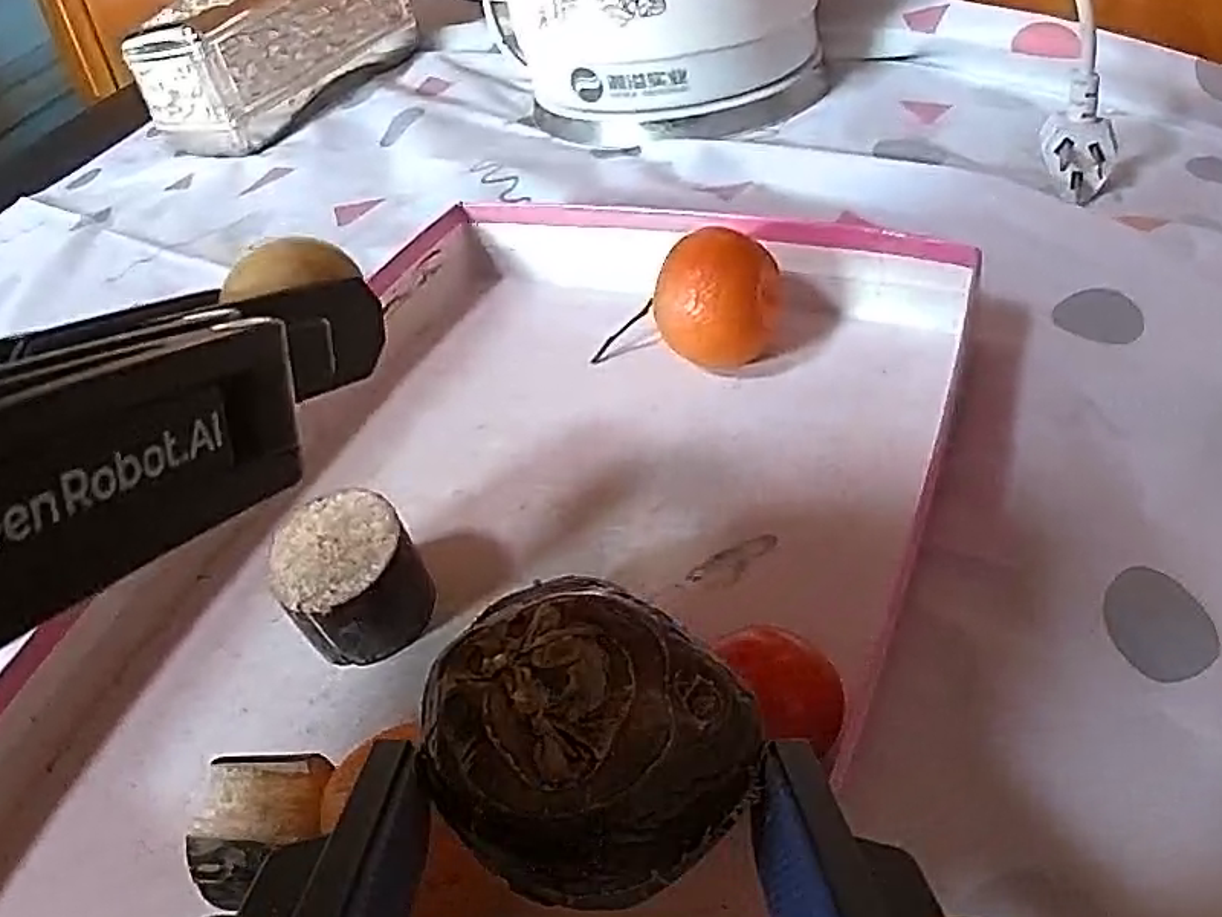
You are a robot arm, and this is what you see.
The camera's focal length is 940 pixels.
Q: Which side of the dark wrinkly brown fruit at (x=585, y=745), right or left in the image, would need padding to protect it from a sideways knock against the red fruit at (x=784, y=685)?
A: right
Q: An arrow drawn on the photo from the dark wrinkly brown fruit at (x=585, y=745) to the red fruit at (x=784, y=685) points which way horizontally, left or right?
A: right
Q: If the dark wrinkly brown fruit at (x=585, y=745) gets picked up only if it is not farther from the camera than the red fruit at (x=784, y=685), does the dark wrinkly brown fruit at (x=585, y=745) get picked up?
A: yes
Q: Comparing closeness to the camera, which of these claims is accurate: the dark wrinkly brown fruit at (x=585, y=745) is nearer or the red fruit at (x=784, y=685) is nearer?
A: the dark wrinkly brown fruit is nearer
